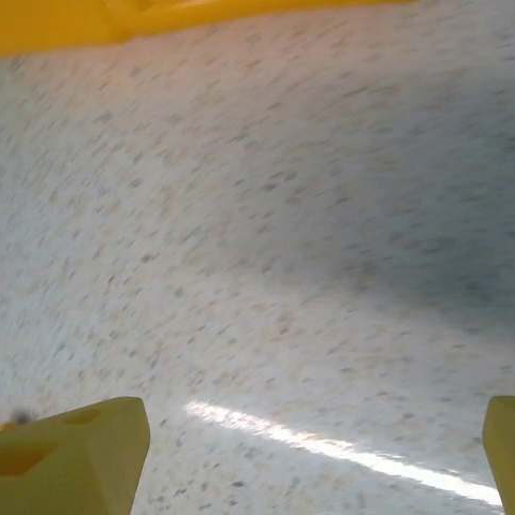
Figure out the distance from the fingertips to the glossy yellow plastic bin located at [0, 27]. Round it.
approx 0.21 meters
